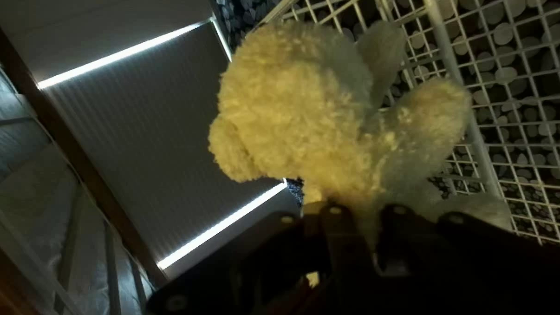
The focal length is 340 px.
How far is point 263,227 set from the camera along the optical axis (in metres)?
0.114

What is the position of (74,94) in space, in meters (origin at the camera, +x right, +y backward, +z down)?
(-0.657, -1.095, -0.201)

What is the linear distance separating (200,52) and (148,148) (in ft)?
1.342

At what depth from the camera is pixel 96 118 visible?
1.126m

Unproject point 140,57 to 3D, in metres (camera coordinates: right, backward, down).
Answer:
(-0.482, -1.187, -0.346)

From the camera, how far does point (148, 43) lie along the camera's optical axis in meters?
1.199

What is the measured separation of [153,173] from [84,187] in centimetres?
21.6

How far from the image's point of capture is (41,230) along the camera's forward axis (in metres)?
0.537

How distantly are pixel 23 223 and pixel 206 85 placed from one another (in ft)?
2.963

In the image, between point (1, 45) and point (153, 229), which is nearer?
point (1, 45)

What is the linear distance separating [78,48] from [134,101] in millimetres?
223

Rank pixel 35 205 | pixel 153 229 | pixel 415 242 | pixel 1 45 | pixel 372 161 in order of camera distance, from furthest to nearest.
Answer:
pixel 153 229
pixel 1 45
pixel 35 205
pixel 372 161
pixel 415 242

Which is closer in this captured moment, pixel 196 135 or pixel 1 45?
pixel 1 45

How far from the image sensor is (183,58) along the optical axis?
1258 mm

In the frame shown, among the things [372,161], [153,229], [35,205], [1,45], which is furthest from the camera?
[153,229]

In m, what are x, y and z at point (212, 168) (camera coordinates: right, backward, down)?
(-0.263, -1.330, 0.044)

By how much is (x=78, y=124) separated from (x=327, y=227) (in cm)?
119.6

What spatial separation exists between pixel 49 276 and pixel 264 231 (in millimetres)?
450

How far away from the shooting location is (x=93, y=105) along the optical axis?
112.2cm

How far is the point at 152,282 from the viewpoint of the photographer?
1.153 m

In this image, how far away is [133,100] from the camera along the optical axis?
1.178 m

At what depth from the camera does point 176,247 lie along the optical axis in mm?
1258
